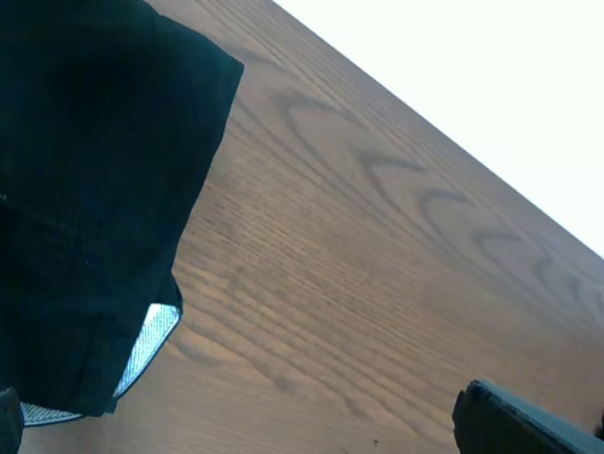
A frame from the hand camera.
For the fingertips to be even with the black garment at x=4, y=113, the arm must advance 0.174 m.
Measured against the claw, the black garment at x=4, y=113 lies left.
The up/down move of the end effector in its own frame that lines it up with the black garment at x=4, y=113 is 0.027 m up.
